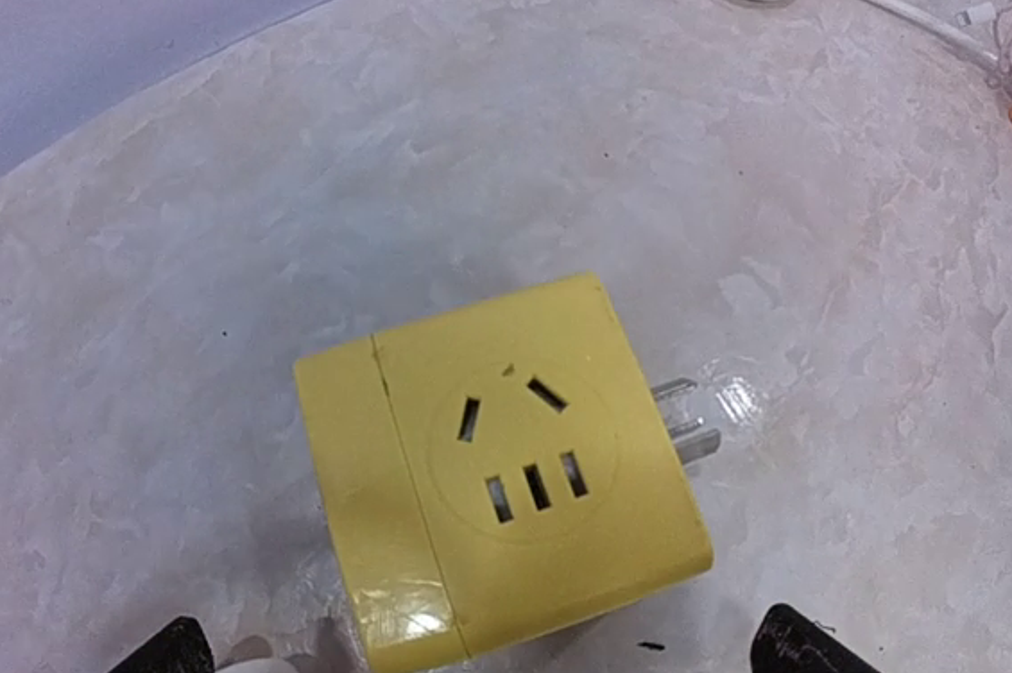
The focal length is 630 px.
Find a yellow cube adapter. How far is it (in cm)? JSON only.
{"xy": [509, 500], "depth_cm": 9.8}
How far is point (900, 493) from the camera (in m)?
0.15
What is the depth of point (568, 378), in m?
0.11
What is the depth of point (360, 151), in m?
0.20
